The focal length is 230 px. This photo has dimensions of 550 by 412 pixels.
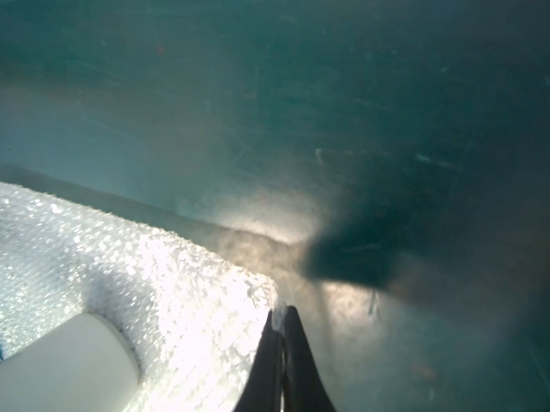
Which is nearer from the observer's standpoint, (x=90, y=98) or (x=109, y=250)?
(x=90, y=98)

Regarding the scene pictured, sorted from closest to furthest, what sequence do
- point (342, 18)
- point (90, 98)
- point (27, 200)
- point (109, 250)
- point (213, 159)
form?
point (342, 18) < point (213, 159) < point (90, 98) < point (109, 250) < point (27, 200)

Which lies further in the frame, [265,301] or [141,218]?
[141,218]

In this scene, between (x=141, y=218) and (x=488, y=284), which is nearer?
(x=488, y=284)

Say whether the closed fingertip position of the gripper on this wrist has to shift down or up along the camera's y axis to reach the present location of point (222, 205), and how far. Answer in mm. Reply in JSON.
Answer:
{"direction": "up", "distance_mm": 49}

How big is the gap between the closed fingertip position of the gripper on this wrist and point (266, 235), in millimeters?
38

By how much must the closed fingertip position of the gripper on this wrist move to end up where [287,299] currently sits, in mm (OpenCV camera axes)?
(5, -7, 15)

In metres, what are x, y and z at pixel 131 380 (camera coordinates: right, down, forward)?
(-0.108, 0.123, 0.176)

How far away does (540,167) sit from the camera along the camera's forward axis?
64 mm

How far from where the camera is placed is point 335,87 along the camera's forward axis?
0.078 metres

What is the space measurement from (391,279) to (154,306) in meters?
0.143

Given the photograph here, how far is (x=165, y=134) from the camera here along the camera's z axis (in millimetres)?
113

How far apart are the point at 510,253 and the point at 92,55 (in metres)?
0.193

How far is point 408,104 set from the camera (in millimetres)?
71

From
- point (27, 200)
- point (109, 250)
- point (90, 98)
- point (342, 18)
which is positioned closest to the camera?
point (342, 18)

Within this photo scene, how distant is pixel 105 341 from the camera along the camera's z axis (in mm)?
170

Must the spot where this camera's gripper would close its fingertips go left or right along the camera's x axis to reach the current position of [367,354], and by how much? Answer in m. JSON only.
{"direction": "right", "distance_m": 0.040}

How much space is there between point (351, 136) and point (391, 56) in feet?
0.080

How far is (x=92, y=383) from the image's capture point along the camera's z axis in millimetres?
155

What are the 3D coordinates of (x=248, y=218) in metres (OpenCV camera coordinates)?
(-0.012, 0.005, 0.108)

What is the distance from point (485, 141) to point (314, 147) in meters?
0.051

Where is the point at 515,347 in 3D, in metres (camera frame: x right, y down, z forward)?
(0.081, 0.045, 0.078)

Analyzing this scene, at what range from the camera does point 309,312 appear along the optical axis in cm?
10.8

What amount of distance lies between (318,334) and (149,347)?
0.131 m

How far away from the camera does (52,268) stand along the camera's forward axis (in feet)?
0.610

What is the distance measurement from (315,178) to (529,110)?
0.201 feet

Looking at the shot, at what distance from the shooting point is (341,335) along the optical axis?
10.5 cm
